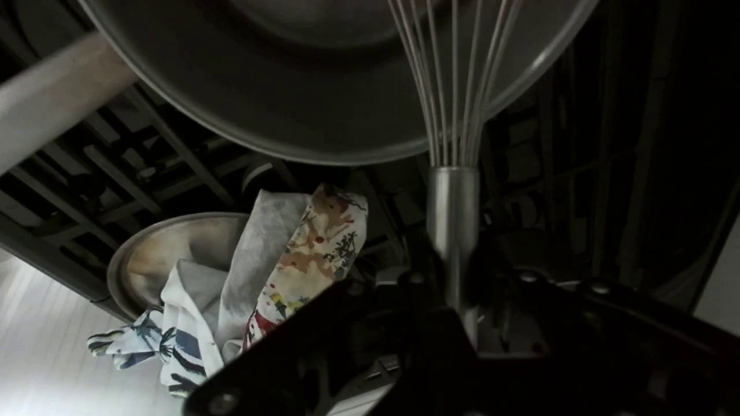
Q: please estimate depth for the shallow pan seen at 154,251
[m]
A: 0.353
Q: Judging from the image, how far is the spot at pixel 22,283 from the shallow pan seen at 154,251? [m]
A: 1.336
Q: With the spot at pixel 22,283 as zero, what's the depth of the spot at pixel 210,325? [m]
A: -1.003
